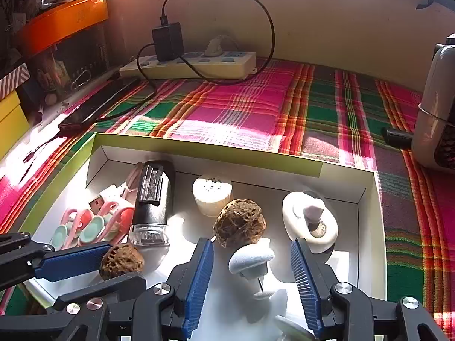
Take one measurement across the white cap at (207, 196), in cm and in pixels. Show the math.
Physical size ≈ 2.4 cm
Edges: (199, 209), (220, 180)
Apparent size = √((220 - 199)² + (209 - 180)²) = 36 px
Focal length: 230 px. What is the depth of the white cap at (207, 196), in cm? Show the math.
Depth = focal length · physical size / apparent size = 230 · 2.4 / 36 = 15.3 cm
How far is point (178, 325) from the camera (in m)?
0.064
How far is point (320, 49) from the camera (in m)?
0.355
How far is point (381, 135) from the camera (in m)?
0.229
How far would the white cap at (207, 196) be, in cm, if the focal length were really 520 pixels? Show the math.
Depth = focal length · physical size / apparent size = 520 · 2.4 / 36 = 34.7 cm
